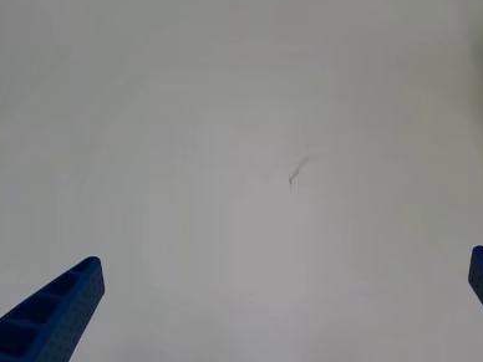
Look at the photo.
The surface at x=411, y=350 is 0.0 cm above the table.
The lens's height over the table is 35.7 cm.
